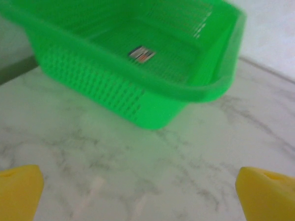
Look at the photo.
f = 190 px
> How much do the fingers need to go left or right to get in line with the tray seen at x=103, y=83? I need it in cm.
left: 4 cm
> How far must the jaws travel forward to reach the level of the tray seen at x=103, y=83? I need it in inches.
5 in
